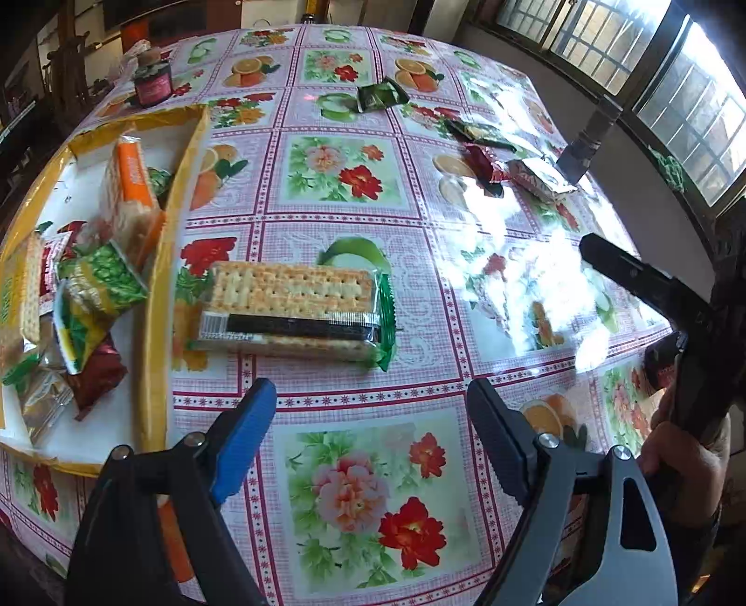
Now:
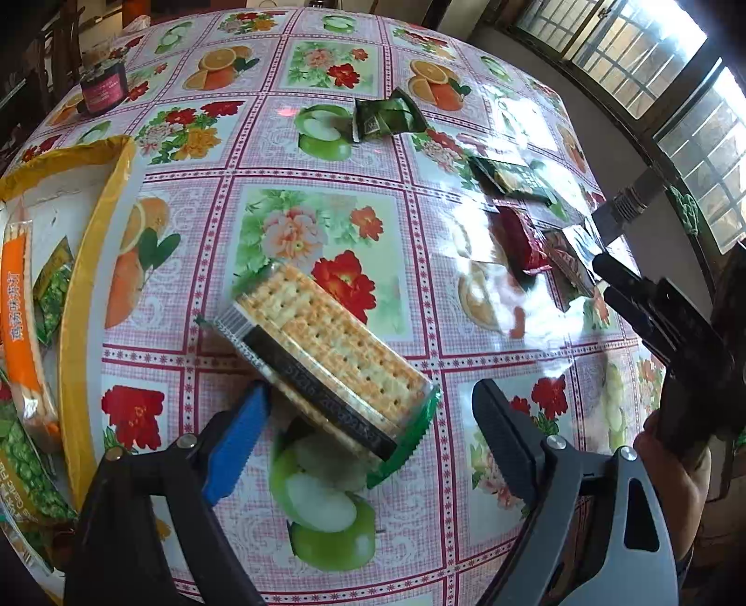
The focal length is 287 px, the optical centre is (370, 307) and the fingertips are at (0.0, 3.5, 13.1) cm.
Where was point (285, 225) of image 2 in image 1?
[320, 153]
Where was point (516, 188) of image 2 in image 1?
[482, 137]
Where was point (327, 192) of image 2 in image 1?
[345, 138]
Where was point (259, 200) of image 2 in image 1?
[300, 142]
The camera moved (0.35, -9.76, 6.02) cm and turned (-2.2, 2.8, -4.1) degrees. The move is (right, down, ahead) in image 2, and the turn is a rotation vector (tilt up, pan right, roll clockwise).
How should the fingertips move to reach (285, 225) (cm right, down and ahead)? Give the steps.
Same point in image 1: (320, 153)
Lens distortion: too large to triangulate
Estimated depth ≈ 15.0 cm
Right of the camera ≈ -4.7 cm
Down from the camera ≈ -4.5 cm
Offset = (right, down, depth) − fingertips = (-4.7, -4.5, 15.0) − (0.0, 3.5, 13.1) = (-4.7, -8.0, 1.9) cm
Would the fingertips close on that exact spot? no
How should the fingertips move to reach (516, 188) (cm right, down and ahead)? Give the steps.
Same point in image 1: (482, 137)
Lens distortion: too large to triangulate
Estimated depth ≈ 21.9 cm
Right of the camera ≈ 13.2 cm
Down from the camera ≈ -10.8 cm
Offset = (right, down, depth) − fingertips = (13.2, -10.8, 21.9) − (0.0, 3.5, 13.1) = (13.2, -14.3, 8.8) cm
Would the fingertips close on that exact spot? no
